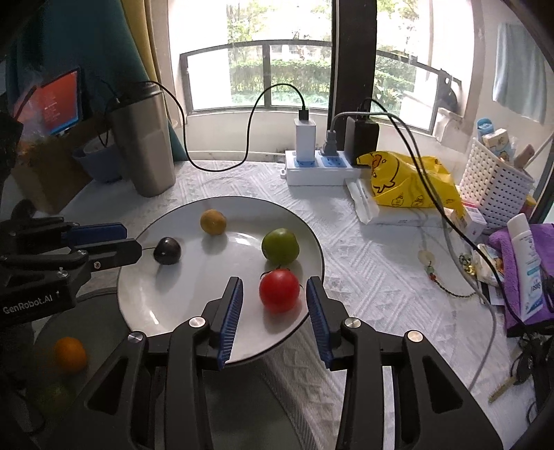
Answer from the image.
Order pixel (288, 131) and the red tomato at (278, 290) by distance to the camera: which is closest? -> The red tomato at (278, 290)
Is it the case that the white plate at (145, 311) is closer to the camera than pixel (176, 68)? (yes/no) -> Yes
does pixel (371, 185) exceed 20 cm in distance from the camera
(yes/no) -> Yes
